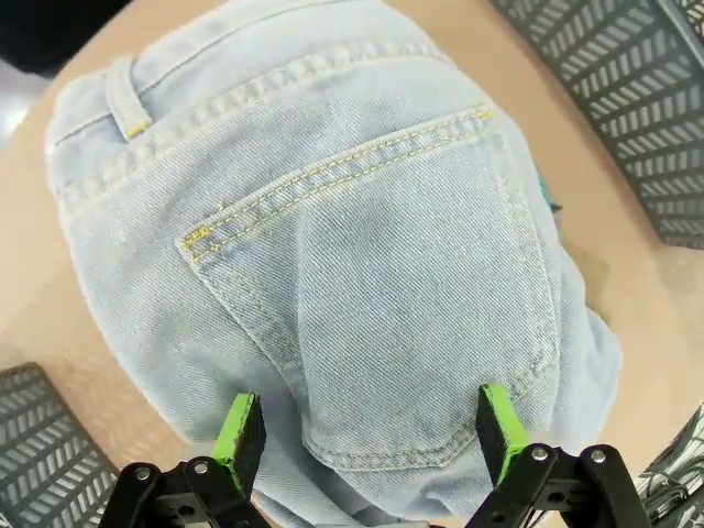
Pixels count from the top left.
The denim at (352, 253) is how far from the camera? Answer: Around 5.1 inches
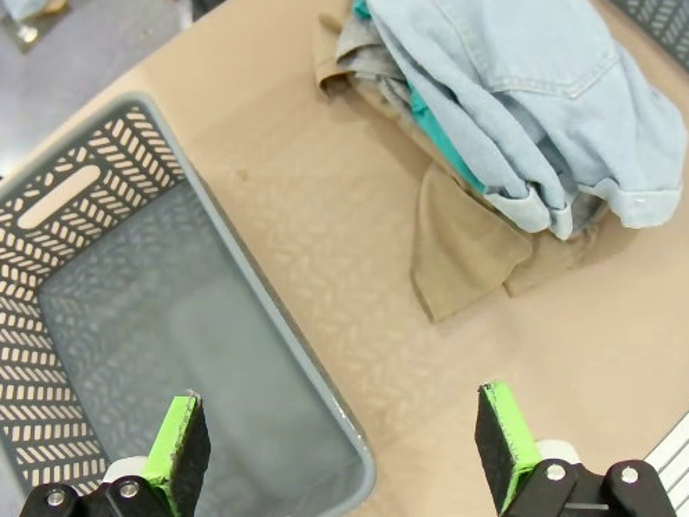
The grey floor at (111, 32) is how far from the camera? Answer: Around 62.7 inches
